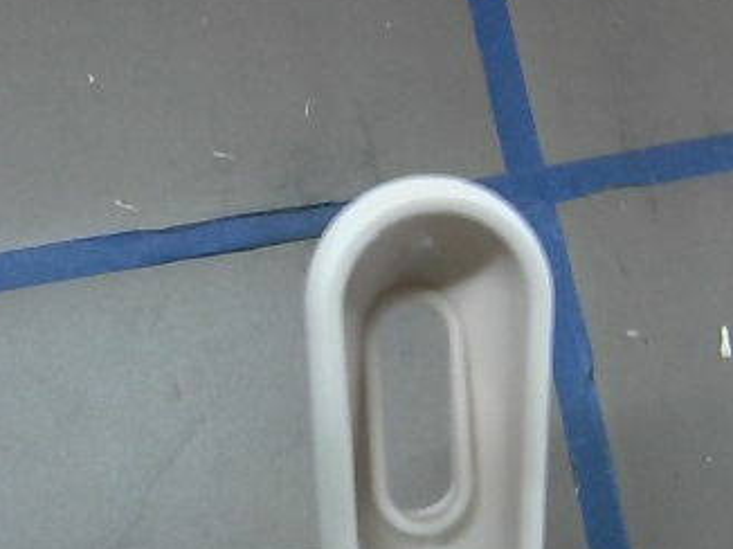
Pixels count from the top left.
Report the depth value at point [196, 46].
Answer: That's 11.1 inches.
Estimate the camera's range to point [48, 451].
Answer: That's 10.1 inches.
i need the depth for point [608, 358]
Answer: Roughly 10.3 inches from the viewpoint.
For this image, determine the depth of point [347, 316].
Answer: 5.4 inches.
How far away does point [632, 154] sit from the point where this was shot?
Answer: Approximately 10.8 inches.
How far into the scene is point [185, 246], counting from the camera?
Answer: Looks like 10.6 inches.
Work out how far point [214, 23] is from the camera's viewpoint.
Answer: 11.2 inches or so.
